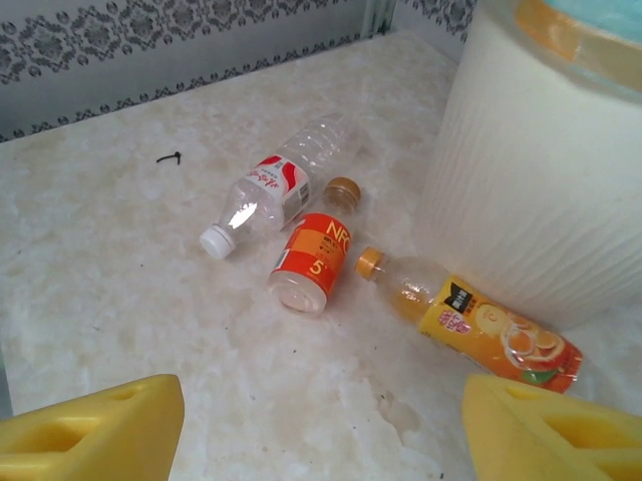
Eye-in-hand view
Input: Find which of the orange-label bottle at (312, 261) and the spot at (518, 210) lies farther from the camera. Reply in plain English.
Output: Of the orange-label bottle at (312, 261) and the spot at (518, 210), the one sitting further away is the orange-label bottle at (312, 261).
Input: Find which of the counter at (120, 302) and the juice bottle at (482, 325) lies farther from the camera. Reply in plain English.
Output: Of the counter at (120, 302) and the juice bottle at (482, 325), the one sitting further away is the counter.
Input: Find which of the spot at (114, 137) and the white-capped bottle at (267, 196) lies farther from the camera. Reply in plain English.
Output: Of the spot at (114, 137) and the white-capped bottle at (267, 196), the one sitting further away is the spot at (114, 137).
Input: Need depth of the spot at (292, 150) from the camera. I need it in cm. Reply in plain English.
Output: The spot at (292, 150) is at a depth of 43.1 centimetres.
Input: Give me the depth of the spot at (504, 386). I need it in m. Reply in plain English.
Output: The z-distance from the camera to the spot at (504, 386) is 0.082 metres.
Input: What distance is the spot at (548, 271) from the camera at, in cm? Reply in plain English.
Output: Looking through the camera, the spot at (548, 271) is about 30.6 centimetres away.
